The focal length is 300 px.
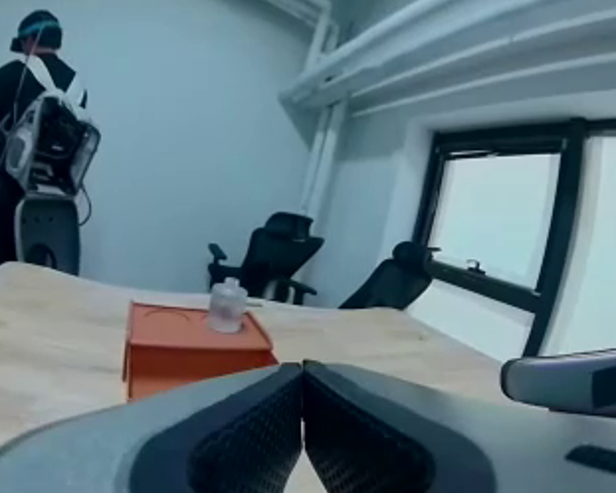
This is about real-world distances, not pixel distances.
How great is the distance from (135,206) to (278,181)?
1.184m

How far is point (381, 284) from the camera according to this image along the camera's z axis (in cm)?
163.7

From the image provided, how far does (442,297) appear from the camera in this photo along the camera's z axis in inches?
69.40

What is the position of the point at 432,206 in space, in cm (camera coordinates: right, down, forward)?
(82.2, -25.1, 189.2)

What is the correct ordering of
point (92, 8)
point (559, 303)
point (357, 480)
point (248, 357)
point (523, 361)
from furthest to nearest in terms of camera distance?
point (92, 8) > point (559, 303) > point (248, 357) > point (523, 361) > point (357, 480)

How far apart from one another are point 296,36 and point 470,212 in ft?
6.958

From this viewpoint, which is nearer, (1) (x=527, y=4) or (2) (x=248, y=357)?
(2) (x=248, y=357)

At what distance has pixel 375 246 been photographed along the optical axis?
1.887 meters

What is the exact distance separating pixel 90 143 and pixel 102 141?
38.17 inches

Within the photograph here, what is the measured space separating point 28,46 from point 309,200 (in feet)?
6.361

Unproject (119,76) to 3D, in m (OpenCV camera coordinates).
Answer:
(-1.387, -1.243, 1.763)

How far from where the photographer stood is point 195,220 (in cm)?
226.2

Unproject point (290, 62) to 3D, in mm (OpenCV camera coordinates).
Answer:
(-144, -1635, 2367)

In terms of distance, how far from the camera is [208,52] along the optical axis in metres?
2.034

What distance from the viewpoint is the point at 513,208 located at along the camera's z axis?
1.451 m

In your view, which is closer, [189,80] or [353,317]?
[353,317]

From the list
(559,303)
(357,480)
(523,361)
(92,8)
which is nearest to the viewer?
(357,480)

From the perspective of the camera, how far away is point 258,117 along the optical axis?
2.338m

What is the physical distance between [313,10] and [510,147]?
185.7 centimetres

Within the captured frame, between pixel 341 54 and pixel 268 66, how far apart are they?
996 millimetres

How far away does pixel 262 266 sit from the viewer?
188.1 centimetres

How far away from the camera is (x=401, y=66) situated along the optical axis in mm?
1513

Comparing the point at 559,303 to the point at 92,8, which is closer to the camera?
the point at 559,303
